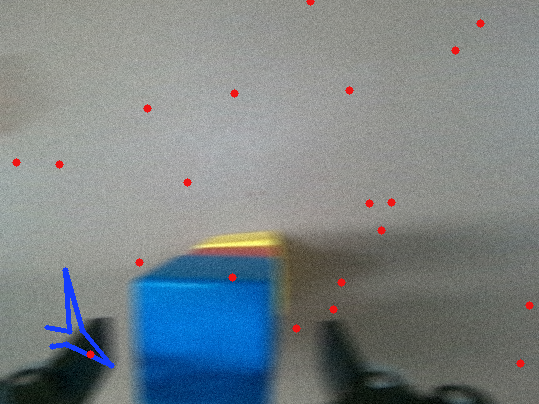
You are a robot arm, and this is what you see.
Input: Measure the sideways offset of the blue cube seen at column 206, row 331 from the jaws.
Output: 0.2 cm left
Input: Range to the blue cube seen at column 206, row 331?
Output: 12.1 cm
